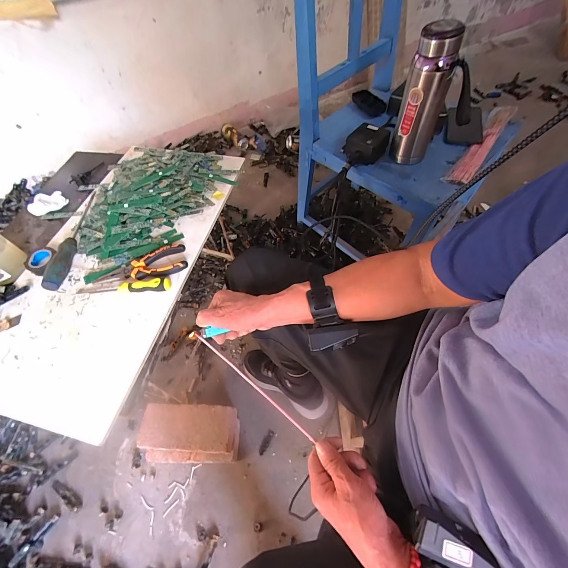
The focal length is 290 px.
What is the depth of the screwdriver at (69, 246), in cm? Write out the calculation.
Edge pixels: (96, 189), (46, 290)
Real span parallel to the image plane ≈ 21.1 cm
Span in the image = √((96 - 46)² + (290 - 189)²) = 113 px
Depth = focal length · real span / span in the image = 290 · 21.1 / 113 = 54.2 cm
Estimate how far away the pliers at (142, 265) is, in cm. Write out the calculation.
Edge pixels: (85, 282), (185, 246)
Real span parallel to the image plane ≈ 18.4 cm
Span in the image = √((185 - 85)² + (282 - 246)²) = 106 px
Depth = focal length · real span / span in the image = 290 · 18.4 / 106 = 50.3 cm
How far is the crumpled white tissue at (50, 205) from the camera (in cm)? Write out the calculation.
Edge pixels: (27, 211), (66, 198)
Real span parallel to the image plane ≈ 8.7 cm
Span in the image = √((66 - 27)² + (211 - 198)²) = 41 px
Depth = focal length · real span / span in the image = 290 · 8.7 / 41 = 61.5 cm
